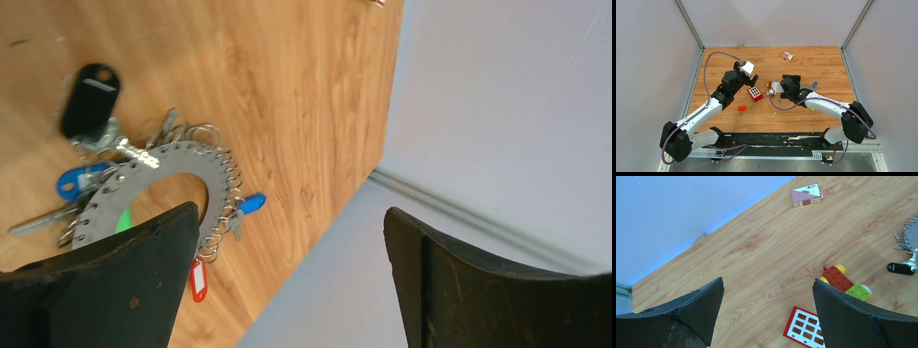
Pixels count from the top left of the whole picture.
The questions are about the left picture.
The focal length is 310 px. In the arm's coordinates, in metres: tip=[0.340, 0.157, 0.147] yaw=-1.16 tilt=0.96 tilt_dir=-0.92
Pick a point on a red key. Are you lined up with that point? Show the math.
Red key: at (196, 279)
Spot straight below the gripper: (138, 129)
Offset right in the picture ≈ -0.003 m
Offset up in the picture ≈ -0.177 m
Picture right, in the arm's axes = (cos(yaw), sin(yaw)) = (cos(-1.16), sin(-1.16)) = (0.399, -0.917)
Picture up, in the arm's axes = (-sin(yaw), cos(yaw)) = (0.917, 0.399)
Move = offset right * picture right + offset up * picture up = -0.003 * (0.399, -0.917) + (-0.177) * (0.917, 0.399) = (-0.164, -0.068) m
Goal = tip + move = (0.340, 0.157) + (-0.164, -0.068) = (0.176, 0.089) m
Length of the move = sqrt((-0.164)^2 + (-0.068)^2) = 0.178 m
Lined up (within 0.02 m)? 0.178 >= 0.02, so no
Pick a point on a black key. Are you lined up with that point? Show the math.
Black key: at (89, 98)
Spot straight below the gripper: (138, 129)
Offset right in the picture ≈ -0.021 m
Offset up in the picture ≈ 0.032 m
Picture right, in the arm's axes = (cos(yaw), sin(yaw)) = (cos(-1.16), sin(-1.16)) = (0.399, -0.917)
Picture up, in the arm's axes = (-sin(yaw), cos(yaw)) = (0.917, 0.399)
Move = offset right * picture right + offset up * picture up = -0.021 * (0.399, -0.917) + 0.032 * (0.917, 0.399) = (0.021, 0.032) m
Goal = tip + move = (0.340, 0.157) + (0.021, 0.032) = (0.361, 0.189) m
Length of the move = sqrt(0.021^2 + 0.032^2) = 0.038 m
Lined up (within 0.02 m)? 0.038 >= 0.02, so no
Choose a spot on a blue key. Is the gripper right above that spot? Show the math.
Blue key: at (248, 203)
Spot straight below the gripper: (138, 129)
Offset right in the picture ≈ 0.082 m
Offset up in the picture ≈ -0.137 m
Picture right, in the arm's axes = (cos(yaw), sin(yaw)) = (cos(-1.16), sin(-1.16)) = (0.399, -0.917)
Picture up, in the arm's axes = (-sin(yaw), cos(yaw)) = (0.917, 0.399)
Move = offset right * picture right + offset up * picture up = 0.082 * (0.399, -0.917) + (-0.137) * (0.917, 0.399) = (-0.093, -0.130) m
Goal = tip + move = (0.340, 0.157) + (-0.093, -0.130) = (0.247, 0.027) m
Length of the move = sqrt((-0.093)^2 + (-0.130)^2) = 0.160 m
Lined up (within 0.02 m)? 0.160 >= 0.02, so no
